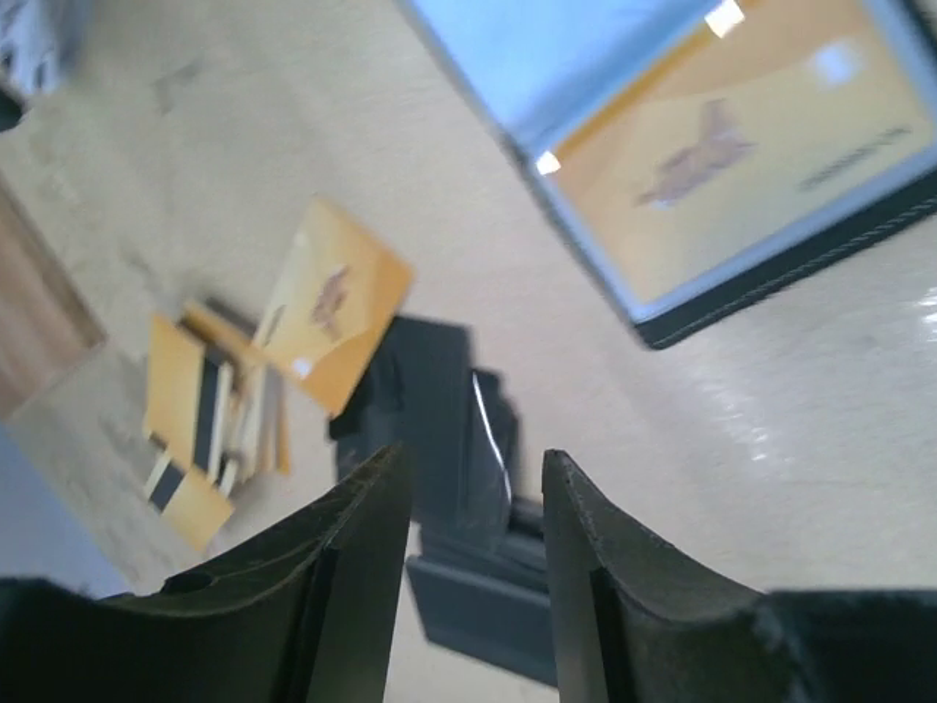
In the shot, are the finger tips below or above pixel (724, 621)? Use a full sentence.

The finger tips appear above pixel (724, 621) in the shot.

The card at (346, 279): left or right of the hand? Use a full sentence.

Compared with the jaws, the card at (346, 279) is off to the left.

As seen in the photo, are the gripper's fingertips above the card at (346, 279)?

No.

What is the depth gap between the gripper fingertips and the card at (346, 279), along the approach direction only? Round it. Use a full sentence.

Ignoring sideways offset, the card at (346, 279) is ahead of the fingertips along the approach axis by 0.11m.

